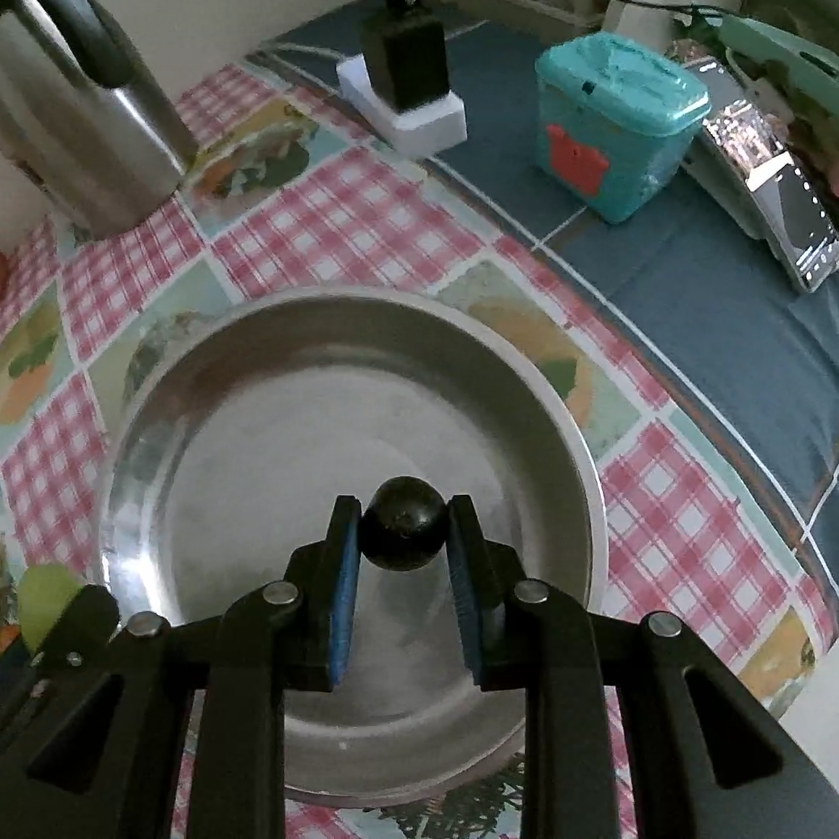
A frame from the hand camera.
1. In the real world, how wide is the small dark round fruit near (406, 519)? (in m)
The small dark round fruit near (406, 519) is approximately 0.022 m in width.
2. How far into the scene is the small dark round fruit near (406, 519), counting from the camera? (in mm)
Looking through the camera, the small dark round fruit near (406, 519) is about 111 mm away.
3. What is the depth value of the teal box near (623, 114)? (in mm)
From the lens, the teal box near (623, 114) is about 155 mm away.
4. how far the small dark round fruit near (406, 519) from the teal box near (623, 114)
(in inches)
The small dark round fruit near (406, 519) and the teal box near (623, 114) are 7.7 in apart.
